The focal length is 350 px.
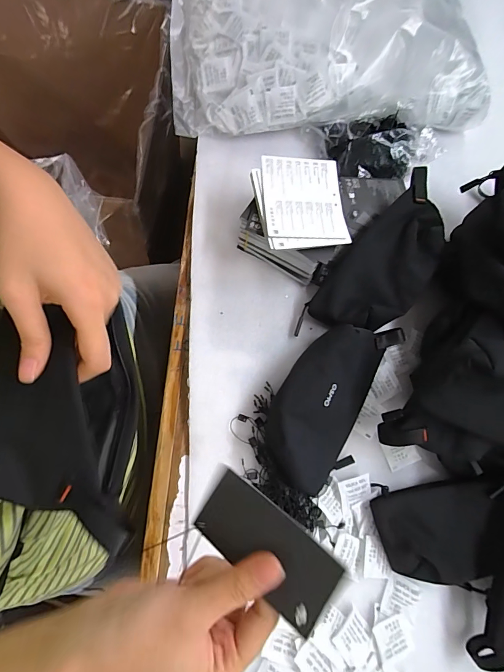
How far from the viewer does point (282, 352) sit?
41.9 centimetres

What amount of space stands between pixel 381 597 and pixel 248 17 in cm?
70.3

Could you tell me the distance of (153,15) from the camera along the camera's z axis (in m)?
0.749

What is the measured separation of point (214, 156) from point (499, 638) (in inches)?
24.67

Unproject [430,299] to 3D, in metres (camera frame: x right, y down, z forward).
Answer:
(0.235, -0.048, 0.463)

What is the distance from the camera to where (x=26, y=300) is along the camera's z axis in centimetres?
22.0

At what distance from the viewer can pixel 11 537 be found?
10.48 inches

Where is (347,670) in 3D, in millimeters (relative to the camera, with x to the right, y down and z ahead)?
(91, 320, 337)

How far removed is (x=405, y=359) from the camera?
0.443m

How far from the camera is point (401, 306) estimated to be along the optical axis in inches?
16.77

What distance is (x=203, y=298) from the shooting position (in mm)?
419

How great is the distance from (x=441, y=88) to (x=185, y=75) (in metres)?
0.369

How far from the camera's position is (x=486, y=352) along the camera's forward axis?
316 millimetres

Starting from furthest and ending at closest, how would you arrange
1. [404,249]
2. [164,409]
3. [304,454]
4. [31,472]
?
[404,249] > [164,409] > [304,454] > [31,472]

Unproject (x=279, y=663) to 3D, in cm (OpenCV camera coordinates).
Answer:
(2.7, 31.1, 33.4)

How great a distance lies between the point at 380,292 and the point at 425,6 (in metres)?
0.457

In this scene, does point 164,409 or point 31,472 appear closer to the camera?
point 31,472

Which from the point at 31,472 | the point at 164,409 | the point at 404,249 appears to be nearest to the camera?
the point at 31,472

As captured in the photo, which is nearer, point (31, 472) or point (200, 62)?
point (31, 472)

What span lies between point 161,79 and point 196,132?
0.358 metres

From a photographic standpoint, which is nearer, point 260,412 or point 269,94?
point 260,412

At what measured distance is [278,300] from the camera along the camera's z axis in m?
0.439

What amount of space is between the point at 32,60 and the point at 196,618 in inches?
42.61
